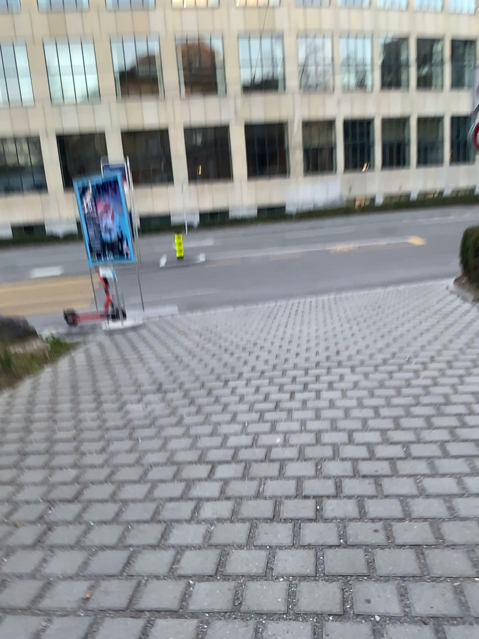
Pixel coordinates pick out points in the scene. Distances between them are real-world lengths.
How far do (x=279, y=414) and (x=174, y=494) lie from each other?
3.83ft

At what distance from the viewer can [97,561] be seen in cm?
226

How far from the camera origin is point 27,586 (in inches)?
85.0

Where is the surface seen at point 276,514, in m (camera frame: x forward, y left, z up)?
(2.48, -0.18, -0.94)

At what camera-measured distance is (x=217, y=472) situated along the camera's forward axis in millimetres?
2967

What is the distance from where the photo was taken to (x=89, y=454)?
11.0 feet

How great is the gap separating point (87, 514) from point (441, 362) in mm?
3101

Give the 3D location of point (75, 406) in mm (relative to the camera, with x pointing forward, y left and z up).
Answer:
(4281, 1313, -757)

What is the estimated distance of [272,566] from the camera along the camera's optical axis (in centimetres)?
211

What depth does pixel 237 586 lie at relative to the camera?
6.64 ft

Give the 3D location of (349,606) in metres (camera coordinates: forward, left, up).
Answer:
(1.86, -0.39, -1.02)

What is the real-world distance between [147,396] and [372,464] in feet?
6.94

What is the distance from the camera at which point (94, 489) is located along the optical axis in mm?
2891

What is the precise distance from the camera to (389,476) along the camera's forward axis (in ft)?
8.93

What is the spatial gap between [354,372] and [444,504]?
6.75 feet

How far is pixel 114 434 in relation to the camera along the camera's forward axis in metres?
3.64

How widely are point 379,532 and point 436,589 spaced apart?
0.38 meters
